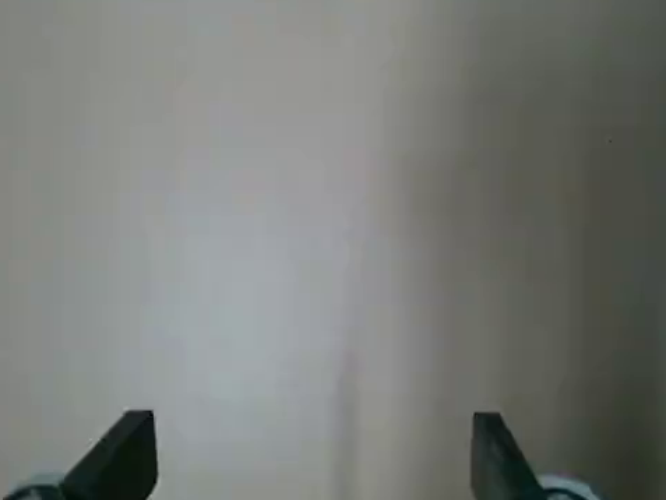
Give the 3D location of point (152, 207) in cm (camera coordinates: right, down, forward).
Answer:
(-20.6, -4.9, 62.4)

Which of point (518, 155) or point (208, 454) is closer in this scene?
point (518, 155)

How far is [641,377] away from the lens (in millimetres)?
637

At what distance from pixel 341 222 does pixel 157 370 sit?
0.915 feet

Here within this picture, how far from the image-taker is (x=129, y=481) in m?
0.126

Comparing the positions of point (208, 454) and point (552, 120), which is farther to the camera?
point (208, 454)

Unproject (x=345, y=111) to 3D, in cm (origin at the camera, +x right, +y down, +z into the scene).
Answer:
(1.4, -15.7, 60.9)

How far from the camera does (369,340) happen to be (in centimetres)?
63.6

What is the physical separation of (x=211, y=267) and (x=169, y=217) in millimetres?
75

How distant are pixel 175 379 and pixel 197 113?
31.0 cm

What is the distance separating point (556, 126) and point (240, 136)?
358mm

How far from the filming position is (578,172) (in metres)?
0.612

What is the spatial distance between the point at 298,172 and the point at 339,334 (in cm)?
19.4

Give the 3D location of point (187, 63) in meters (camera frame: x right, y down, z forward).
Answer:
(-0.162, -0.209, 0.606)

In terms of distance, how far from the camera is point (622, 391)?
63.9 centimetres

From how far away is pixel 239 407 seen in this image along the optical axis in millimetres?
647

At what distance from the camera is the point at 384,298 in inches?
24.84

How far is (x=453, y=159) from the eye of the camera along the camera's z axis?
0.613m

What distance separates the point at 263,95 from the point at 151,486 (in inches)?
20.67

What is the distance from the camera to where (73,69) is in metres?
0.609
